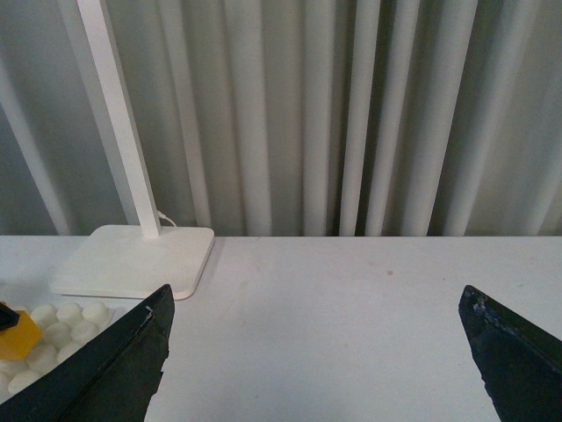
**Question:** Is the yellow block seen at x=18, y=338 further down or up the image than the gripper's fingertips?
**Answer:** down

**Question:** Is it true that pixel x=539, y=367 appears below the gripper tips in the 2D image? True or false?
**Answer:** true

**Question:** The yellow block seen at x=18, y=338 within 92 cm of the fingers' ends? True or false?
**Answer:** true

